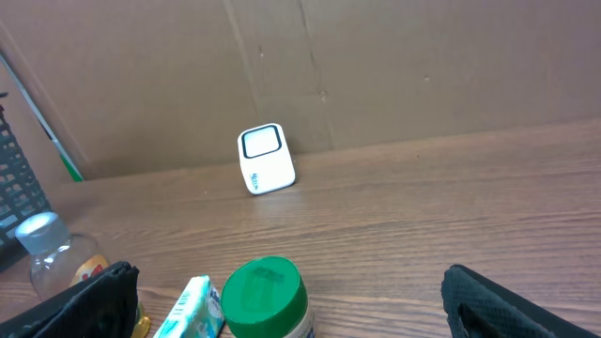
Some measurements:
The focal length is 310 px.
The nearer to the camera, of the point at (37, 158) and the point at (314, 127), is the point at (314, 127).
Checking the point at (14, 82) against the point at (174, 256), the farther from the camera turns out to be the point at (14, 82).
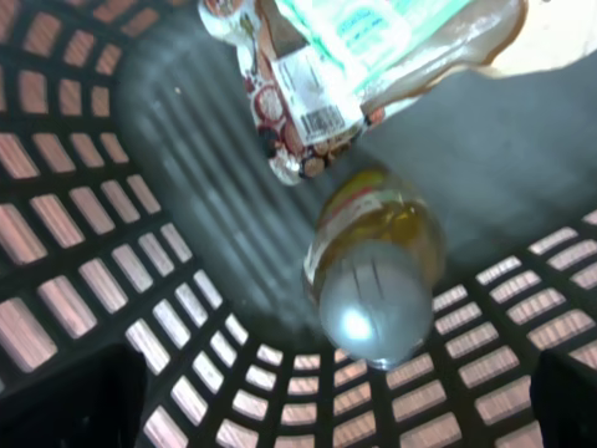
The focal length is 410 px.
The nearer to the camera, of the point at (554, 41) and the point at (561, 398), is the point at (561, 398).
Checking the point at (161, 194) against the point at (412, 61), the farther from the camera turns out to be the point at (161, 194).
